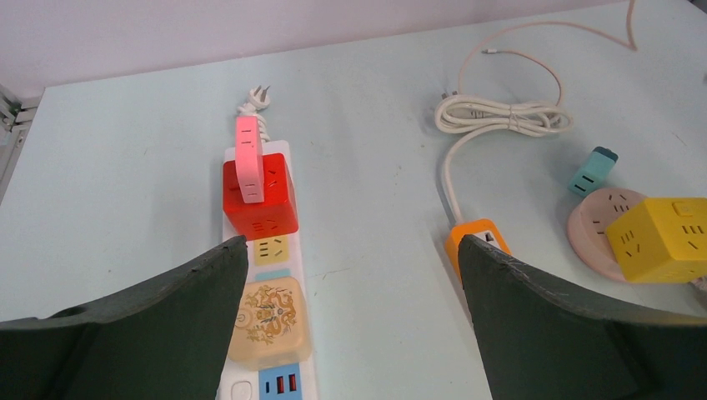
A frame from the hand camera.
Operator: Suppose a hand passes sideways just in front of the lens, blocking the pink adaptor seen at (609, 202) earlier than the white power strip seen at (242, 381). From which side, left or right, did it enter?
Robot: right
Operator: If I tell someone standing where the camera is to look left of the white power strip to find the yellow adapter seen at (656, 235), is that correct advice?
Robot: no
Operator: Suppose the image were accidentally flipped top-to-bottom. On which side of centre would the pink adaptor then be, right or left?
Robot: right
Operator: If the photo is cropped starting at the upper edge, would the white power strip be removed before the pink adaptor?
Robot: no
